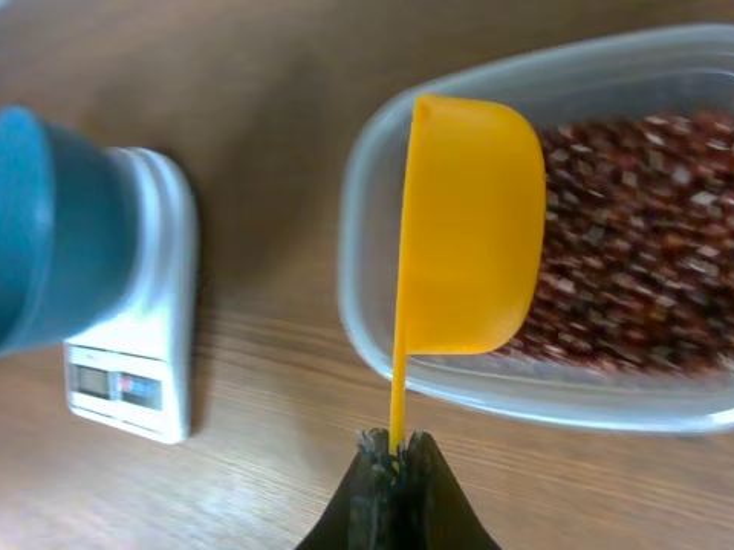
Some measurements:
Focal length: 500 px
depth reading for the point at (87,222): 32 cm
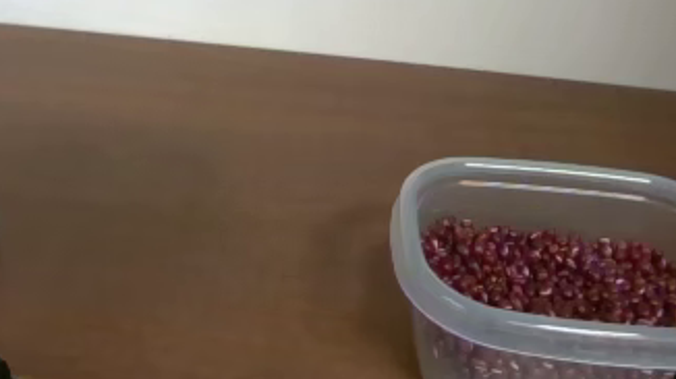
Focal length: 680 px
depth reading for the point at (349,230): 40 cm
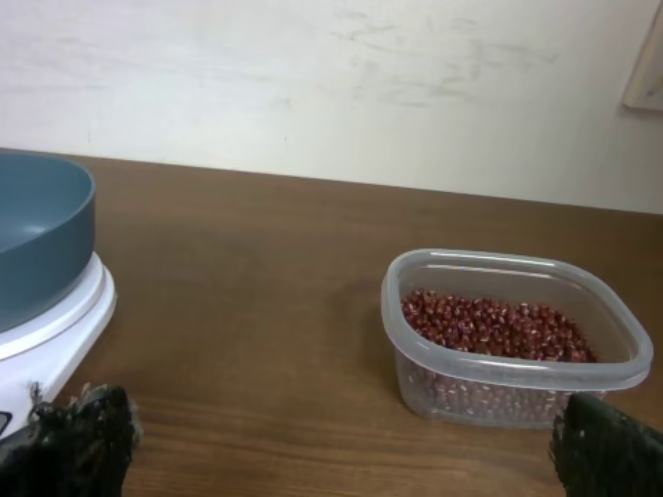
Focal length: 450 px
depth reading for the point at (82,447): 8 cm
